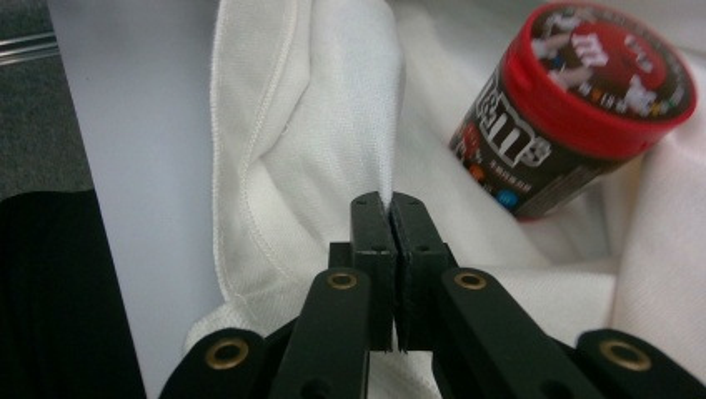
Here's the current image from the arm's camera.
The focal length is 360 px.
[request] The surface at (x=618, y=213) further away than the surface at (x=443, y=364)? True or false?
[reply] True.
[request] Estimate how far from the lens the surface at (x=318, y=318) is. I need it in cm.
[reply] Roughly 6.0 cm from the viewpoint.
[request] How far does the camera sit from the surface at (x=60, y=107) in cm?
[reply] The camera is 90.1 cm from the surface at (x=60, y=107).
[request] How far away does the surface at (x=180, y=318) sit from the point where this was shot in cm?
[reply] Roughly 14.0 cm from the viewpoint.
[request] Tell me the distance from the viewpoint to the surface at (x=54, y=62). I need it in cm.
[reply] About 95.6 cm.
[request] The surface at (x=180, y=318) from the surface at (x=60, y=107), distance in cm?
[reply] Roughly 104.7 cm in a straight line.
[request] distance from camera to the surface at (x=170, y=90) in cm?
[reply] The camera is 18.8 cm from the surface at (x=170, y=90).
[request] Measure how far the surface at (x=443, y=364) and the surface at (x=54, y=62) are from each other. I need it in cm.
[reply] 126.5 cm
